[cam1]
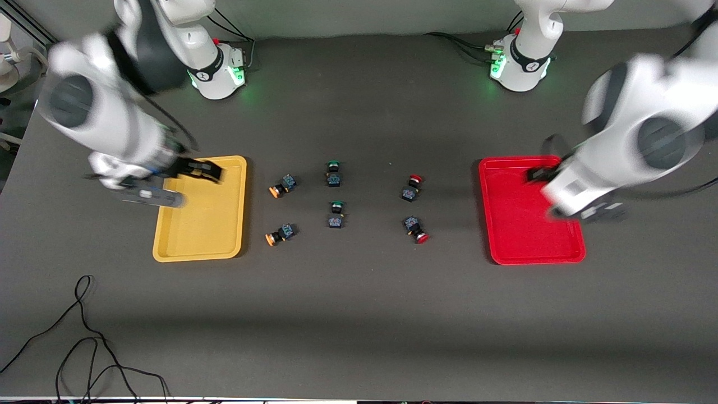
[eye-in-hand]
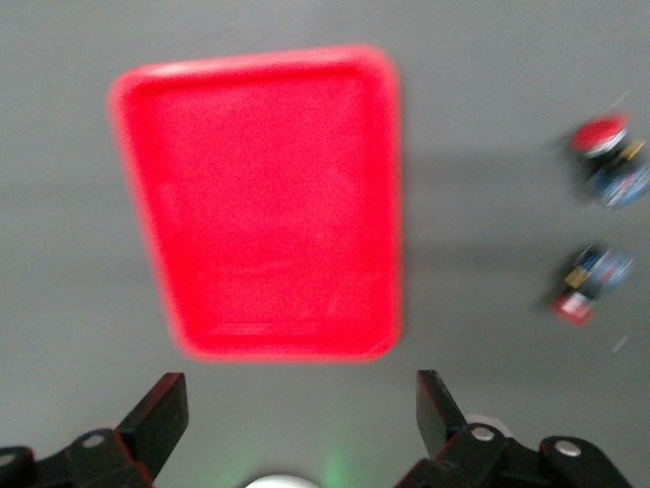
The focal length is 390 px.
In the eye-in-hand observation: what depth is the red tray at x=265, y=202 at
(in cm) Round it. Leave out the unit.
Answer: 43
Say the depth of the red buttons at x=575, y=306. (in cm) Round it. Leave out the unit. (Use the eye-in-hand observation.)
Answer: 44
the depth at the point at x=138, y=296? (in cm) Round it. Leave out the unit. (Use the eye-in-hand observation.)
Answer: 50
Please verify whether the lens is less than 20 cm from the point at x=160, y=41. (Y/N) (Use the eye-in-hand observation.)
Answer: N
